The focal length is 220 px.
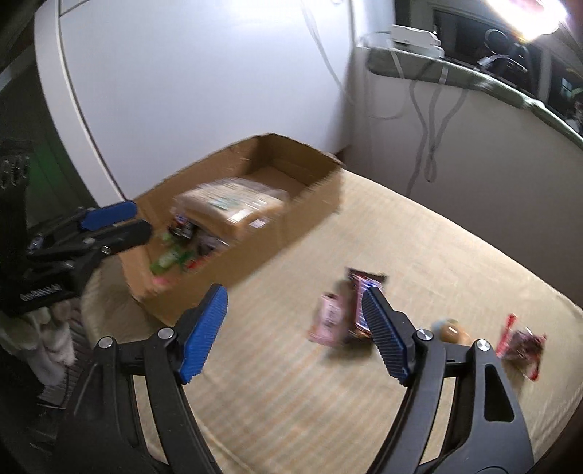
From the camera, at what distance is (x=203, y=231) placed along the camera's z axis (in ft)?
0.757

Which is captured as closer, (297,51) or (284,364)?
(284,364)

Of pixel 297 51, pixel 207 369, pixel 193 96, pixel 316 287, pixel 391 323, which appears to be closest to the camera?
pixel 391 323

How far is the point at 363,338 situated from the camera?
162 millimetres

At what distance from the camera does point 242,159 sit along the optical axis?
0.339 m

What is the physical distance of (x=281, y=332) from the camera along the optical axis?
189 millimetres

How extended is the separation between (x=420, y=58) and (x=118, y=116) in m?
0.611

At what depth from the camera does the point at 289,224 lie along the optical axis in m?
0.224

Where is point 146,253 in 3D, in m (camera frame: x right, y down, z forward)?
(-0.201, 0.031, 0.261)

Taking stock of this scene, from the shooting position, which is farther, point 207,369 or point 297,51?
point 297,51

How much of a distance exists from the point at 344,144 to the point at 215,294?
0.661 metres

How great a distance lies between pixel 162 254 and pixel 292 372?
8.39 inches

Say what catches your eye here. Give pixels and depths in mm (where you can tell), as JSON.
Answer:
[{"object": "red packet", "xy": [523, 346]}, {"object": "round brown sweet", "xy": [452, 330], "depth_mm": 152}, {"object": "pink packet", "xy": [328, 321], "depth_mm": 191}, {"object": "striped cloth", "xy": [419, 226], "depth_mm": 252}, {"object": "dark chocolate bar", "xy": [359, 292]}]

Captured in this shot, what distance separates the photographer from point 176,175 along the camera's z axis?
0.925ft

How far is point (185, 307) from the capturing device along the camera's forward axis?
0.611 ft

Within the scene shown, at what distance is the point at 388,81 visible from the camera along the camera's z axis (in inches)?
17.67

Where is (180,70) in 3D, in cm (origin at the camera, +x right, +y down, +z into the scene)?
(-16.9, -24.1, 24.3)

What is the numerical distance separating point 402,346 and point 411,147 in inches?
23.83
